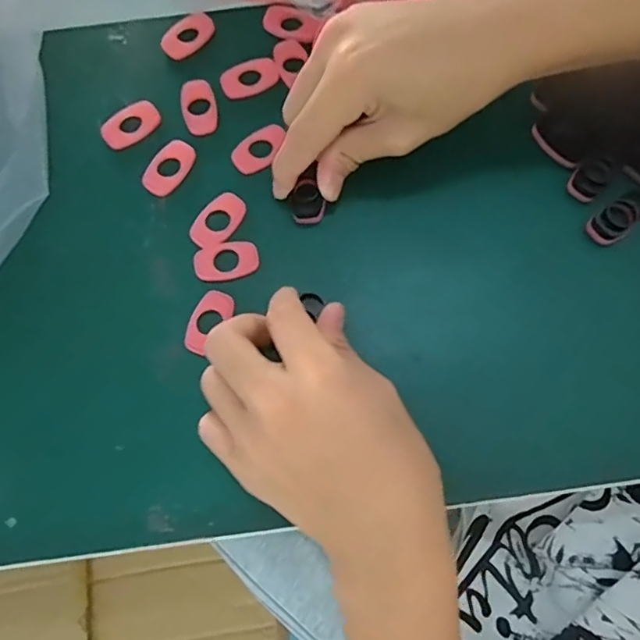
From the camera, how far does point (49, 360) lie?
27.1 centimetres

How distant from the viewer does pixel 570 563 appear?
34.8cm

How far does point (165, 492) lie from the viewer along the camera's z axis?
251 mm

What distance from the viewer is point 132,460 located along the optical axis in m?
0.256

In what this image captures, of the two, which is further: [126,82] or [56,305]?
[126,82]

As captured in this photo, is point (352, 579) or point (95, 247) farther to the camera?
point (95, 247)

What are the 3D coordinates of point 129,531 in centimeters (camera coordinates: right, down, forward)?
(-8.7, 9.6, 24.5)

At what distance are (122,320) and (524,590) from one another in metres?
0.321

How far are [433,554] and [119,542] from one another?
0.457ft

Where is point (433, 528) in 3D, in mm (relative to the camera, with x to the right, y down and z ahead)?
(44, 80, 206)

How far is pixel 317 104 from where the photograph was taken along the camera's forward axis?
0.235 meters

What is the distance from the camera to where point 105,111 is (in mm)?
299

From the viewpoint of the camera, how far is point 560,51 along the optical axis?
23.1 cm

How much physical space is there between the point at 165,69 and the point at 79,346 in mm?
164

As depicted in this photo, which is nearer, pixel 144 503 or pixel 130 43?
pixel 144 503

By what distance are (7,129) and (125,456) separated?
0.575 ft

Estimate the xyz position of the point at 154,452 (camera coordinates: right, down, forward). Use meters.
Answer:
(-0.079, 0.063, 0.256)

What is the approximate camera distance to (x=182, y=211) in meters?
0.284

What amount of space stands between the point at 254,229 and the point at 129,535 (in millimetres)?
159

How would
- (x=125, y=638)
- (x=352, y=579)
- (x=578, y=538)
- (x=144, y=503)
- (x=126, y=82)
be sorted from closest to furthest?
1. (x=352, y=579)
2. (x=144, y=503)
3. (x=126, y=82)
4. (x=578, y=538)
5. (x=125, y=638)

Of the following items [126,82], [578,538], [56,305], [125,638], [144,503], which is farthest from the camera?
[125,638]

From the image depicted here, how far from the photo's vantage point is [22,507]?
24.8 cm

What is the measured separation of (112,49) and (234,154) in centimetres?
10.3
